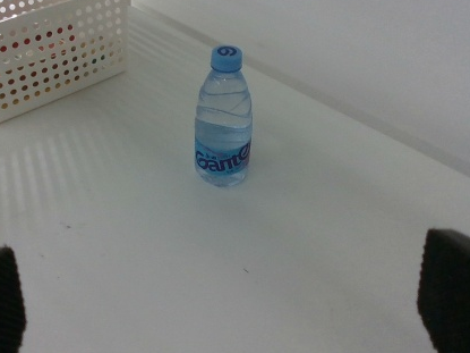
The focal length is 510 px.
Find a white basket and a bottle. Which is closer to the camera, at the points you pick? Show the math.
White basket: at (19, 18), depth ≈ 61.4 cm
Bottle: at (223, 112), depth ≈ 53.8 cm
Compare the depths: 53.8 < 61.4
Answer: bottle
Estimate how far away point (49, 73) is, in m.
0.70
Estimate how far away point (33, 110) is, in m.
0.71
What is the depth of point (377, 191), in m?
0.62
